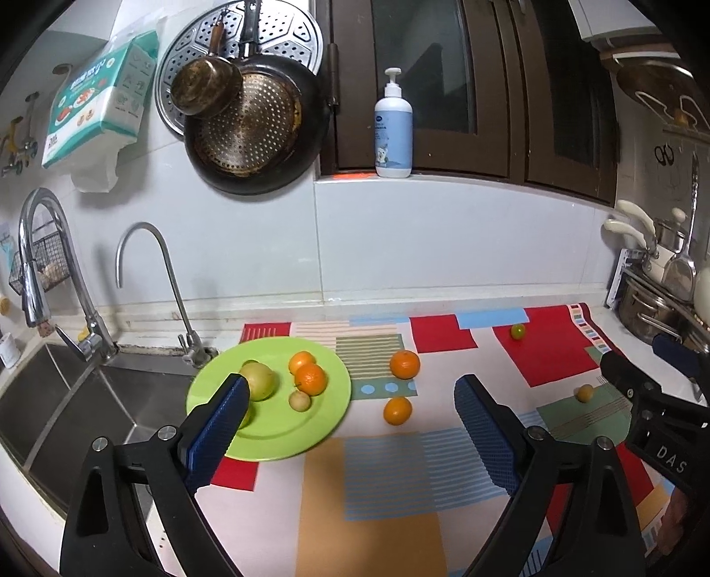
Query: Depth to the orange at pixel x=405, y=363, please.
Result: 348 mm
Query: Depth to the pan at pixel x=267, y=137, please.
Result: 306 mm
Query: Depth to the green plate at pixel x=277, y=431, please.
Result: 281 mm
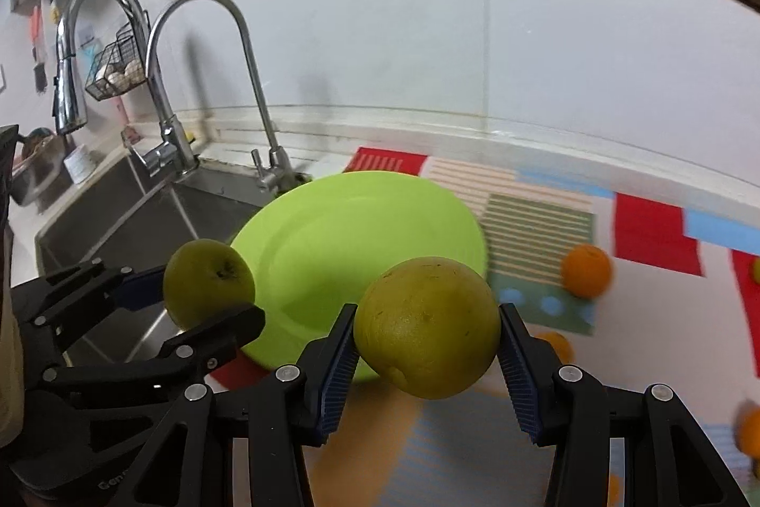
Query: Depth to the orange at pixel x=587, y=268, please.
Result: 213 mm
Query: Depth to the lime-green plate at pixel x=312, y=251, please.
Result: 269 mm
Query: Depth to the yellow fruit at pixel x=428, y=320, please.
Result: 87 mm
